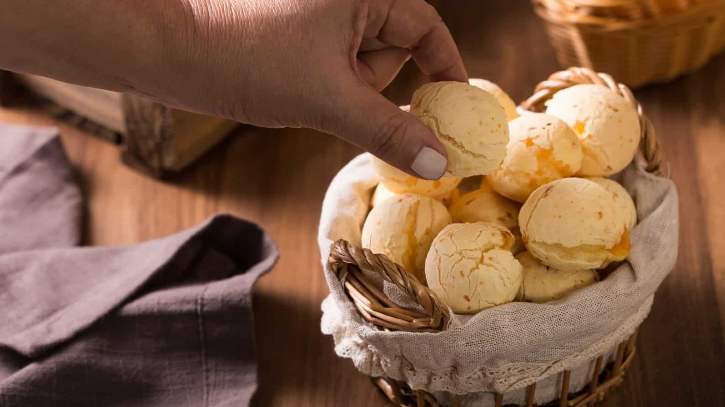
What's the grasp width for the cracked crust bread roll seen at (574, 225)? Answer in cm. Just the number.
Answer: 6
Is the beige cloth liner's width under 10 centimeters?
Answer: Nope
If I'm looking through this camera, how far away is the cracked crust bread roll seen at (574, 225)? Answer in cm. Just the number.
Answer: 63
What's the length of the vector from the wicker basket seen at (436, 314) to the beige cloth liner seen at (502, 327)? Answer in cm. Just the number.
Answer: 4
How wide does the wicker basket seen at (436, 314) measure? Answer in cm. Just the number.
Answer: 15
